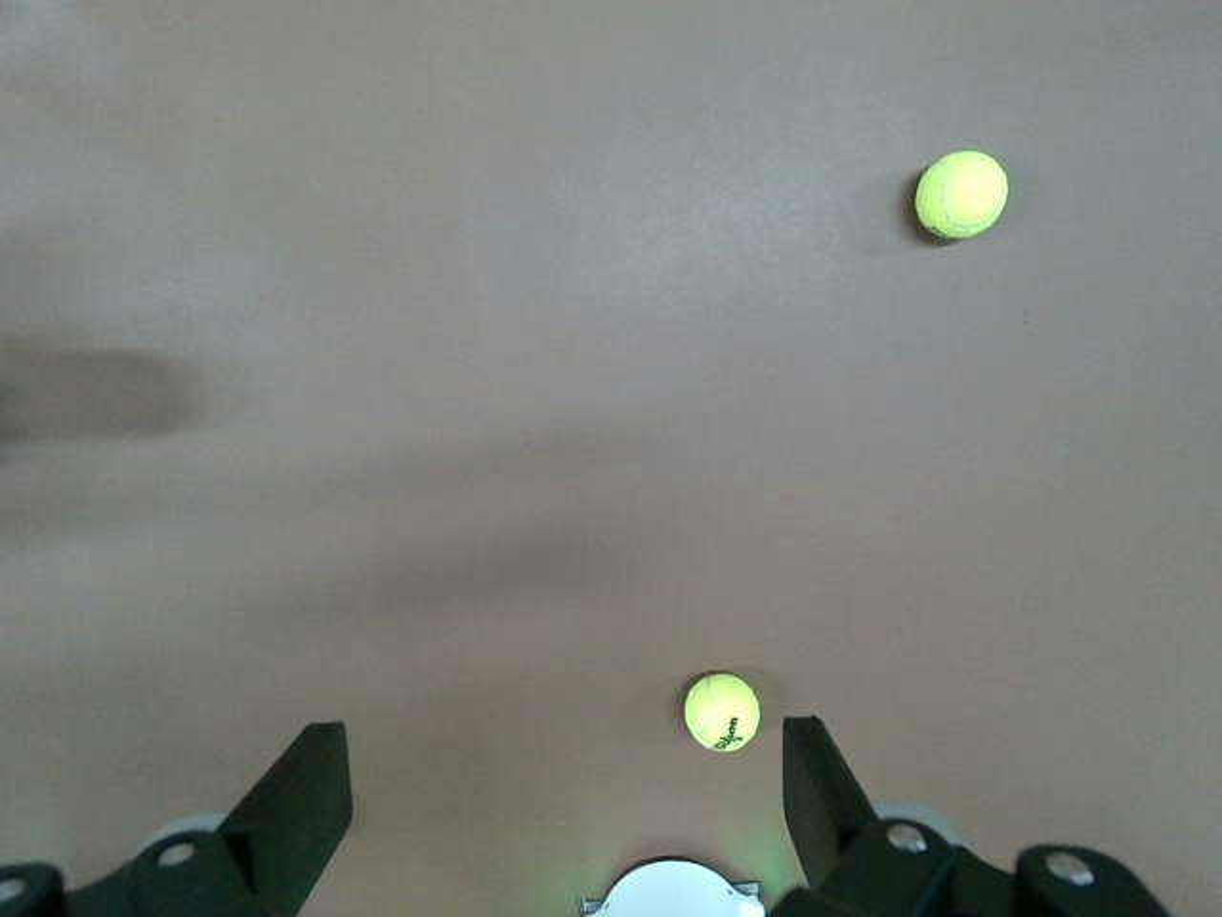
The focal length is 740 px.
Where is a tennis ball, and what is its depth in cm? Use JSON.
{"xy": [961, 190], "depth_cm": 56.1}
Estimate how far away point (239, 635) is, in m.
0.704
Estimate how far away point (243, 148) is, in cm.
61.2
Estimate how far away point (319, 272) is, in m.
0.633
